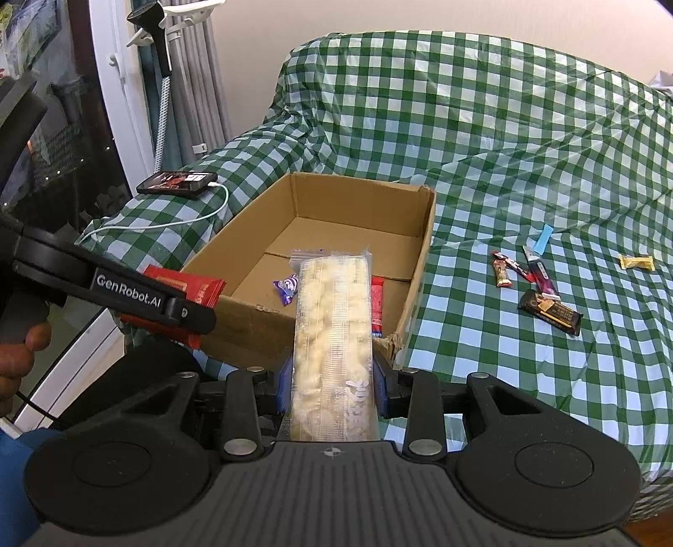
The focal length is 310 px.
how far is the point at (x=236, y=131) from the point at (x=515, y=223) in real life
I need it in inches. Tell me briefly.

The point at (x=515, y=223) and the point at (x=236, y=131) sit about 40.8 inches from each other.

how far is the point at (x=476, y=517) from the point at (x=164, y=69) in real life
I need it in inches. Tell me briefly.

The point at (x=164, y=69) and the point at (x=476, y=517) sit about 39.9 inches from each other.

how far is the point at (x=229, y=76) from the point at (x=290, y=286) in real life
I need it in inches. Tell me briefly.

The point at (x=290, y=286) and the point at (x=229, y=76) sit about 38.7 inches from each other.

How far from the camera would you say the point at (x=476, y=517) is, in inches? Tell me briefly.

In camera coordinates, the point at (x=476, y=517) has a depth of 1.4 inches.

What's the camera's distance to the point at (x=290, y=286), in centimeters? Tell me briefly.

Looking through the camera, the point at (x=290, y=286) is about 44.6 centimeters away.

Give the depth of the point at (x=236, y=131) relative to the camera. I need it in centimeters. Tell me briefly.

The point at (x=236, y=131) sits 110.0 centimeters from the camera.

